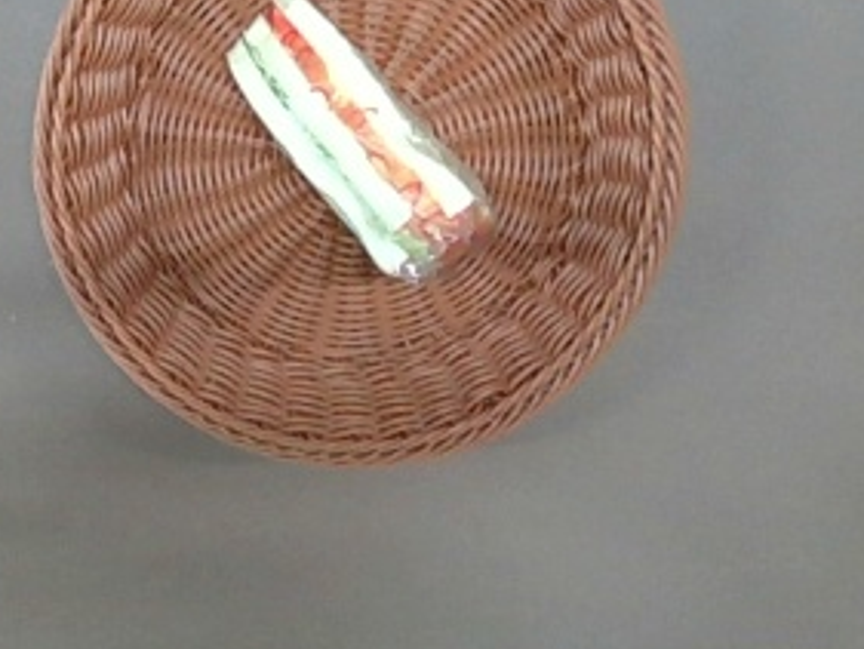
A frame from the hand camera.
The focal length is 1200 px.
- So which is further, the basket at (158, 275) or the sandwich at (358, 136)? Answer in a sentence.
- Looking at the basket at (158, 275) and the sandwich at (358, 136), the one further back is the basket.
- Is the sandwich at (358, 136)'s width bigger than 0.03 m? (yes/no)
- yes
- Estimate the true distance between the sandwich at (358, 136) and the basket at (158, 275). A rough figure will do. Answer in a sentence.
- A straight line from the sandwich at (358, 136) to the basket at (158, 275) would be 15 cm long.
